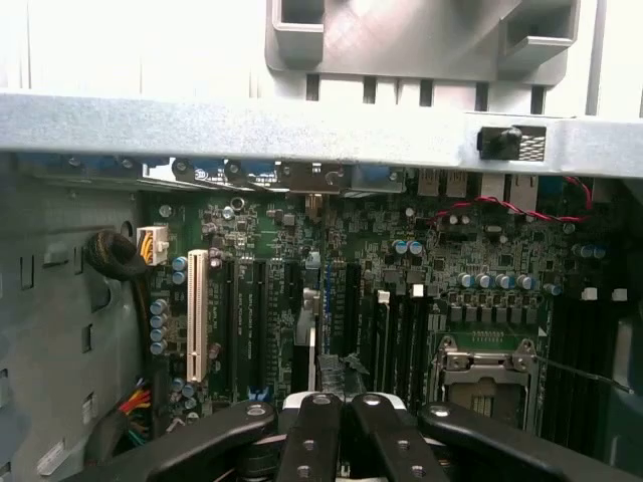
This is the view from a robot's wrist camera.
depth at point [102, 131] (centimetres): 11
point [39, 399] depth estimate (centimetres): 17
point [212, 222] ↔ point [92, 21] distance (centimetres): 16
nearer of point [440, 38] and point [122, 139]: point [122, 139]
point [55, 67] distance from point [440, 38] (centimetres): 27
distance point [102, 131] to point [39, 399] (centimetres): 13
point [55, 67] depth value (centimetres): 27
